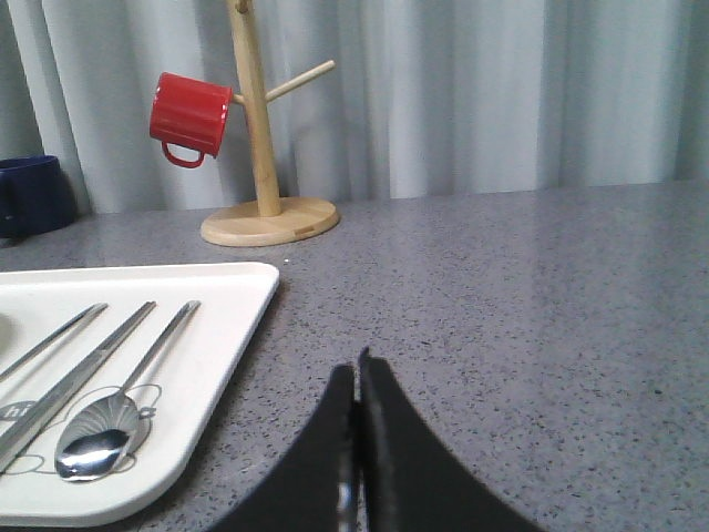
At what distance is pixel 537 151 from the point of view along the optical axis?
2.109ft

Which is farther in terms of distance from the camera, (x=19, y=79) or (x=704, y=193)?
(x=19, y=79)

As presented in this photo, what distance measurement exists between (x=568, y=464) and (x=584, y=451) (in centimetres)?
1.2

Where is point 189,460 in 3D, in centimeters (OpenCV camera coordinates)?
(-7.6, 9.7, 25.9)

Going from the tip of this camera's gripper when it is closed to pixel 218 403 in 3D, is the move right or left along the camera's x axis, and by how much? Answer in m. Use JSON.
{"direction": "left", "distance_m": 0.075}

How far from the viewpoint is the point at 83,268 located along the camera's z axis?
0.47m

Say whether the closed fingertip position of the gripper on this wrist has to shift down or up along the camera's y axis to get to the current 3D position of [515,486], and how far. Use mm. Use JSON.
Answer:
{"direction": "down", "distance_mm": 64}

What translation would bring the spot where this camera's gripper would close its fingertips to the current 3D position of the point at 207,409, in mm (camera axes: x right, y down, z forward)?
(-74, 45, 155)

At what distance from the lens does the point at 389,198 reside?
669mm

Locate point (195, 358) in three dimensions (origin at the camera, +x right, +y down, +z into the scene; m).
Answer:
(-0.098, 0.066, 0.343)

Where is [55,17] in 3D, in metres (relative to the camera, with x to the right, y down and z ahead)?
(-0.335, -0.268, 0.625)

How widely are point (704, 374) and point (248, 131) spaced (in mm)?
445

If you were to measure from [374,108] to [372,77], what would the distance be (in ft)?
0.11

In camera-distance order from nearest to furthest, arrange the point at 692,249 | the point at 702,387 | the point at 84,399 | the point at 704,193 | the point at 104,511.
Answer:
1. the point at 104,511
2. the point at 702,387
3. the point at 84,399
4. the point at 692,249
5. the point at 704,193

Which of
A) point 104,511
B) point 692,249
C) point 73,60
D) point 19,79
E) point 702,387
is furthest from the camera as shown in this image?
point 19,79

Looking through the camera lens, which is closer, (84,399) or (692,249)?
(84,399)

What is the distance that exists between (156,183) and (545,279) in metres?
0.51

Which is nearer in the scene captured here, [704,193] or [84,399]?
[84,399]

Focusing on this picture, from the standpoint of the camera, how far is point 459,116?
2.114 feet

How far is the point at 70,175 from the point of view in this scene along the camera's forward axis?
0.70 meters

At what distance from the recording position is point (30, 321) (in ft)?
1.35

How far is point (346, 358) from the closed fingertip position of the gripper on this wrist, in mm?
216

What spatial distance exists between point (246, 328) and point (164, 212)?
1.272 feet

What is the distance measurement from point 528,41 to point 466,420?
1.558 ft

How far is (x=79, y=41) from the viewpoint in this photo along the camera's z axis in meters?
0.64

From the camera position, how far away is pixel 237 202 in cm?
69.4

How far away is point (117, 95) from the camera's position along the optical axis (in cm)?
67.0
